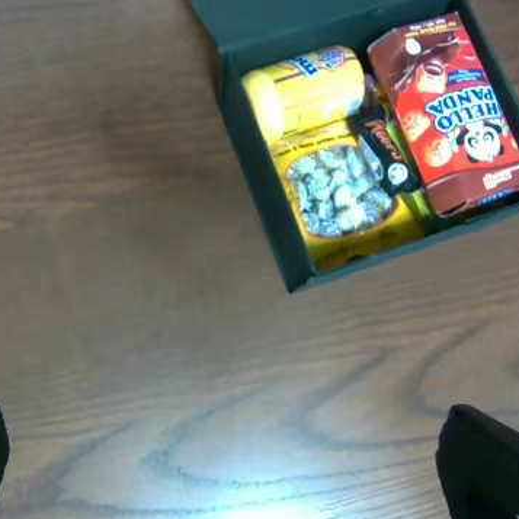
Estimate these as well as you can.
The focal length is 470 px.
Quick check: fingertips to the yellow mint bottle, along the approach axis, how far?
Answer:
0.30 metres more.
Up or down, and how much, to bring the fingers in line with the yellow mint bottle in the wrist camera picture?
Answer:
0.03 metres up in the wrist view.
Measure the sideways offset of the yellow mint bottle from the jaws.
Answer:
Probably 0.06 metres to the right.
